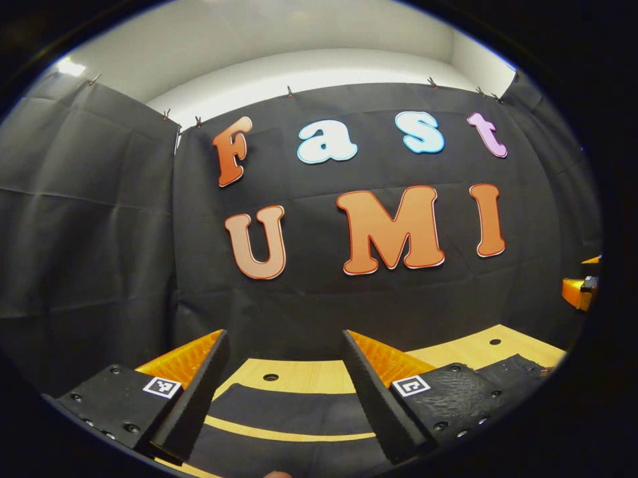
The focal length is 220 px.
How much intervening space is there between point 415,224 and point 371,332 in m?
0.46

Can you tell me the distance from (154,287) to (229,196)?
0.57m

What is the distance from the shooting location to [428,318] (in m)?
0.65

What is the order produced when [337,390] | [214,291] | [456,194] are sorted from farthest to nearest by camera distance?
[214,291], [456,194], [337,390]

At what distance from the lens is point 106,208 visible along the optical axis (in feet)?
1.65

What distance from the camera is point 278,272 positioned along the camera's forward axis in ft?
2.54

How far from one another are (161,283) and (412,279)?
103.3 centimetres

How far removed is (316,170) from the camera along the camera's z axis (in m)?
0.75

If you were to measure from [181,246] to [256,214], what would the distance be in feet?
1.49

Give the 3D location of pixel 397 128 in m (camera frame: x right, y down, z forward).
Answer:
(0.319, -0.476, 0.679)

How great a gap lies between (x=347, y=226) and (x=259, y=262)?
368 mm

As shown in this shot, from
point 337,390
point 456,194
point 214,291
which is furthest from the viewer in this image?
point 214,291

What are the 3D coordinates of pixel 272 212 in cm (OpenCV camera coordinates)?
(-17.1, -11.6, 77.9)

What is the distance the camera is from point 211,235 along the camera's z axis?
841 mm

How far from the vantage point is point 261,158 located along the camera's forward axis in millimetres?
798

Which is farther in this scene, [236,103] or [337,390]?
[236,103]

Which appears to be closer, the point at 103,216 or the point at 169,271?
the point at 103,216

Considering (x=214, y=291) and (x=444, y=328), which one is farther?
(x=214, y=291)

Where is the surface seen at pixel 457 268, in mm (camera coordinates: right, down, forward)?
(494, 110, 628)

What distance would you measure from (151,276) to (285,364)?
2.326 ft

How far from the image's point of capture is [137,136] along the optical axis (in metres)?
0.63

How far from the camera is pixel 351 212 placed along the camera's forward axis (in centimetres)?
71.7

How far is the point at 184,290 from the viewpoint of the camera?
86.2cm
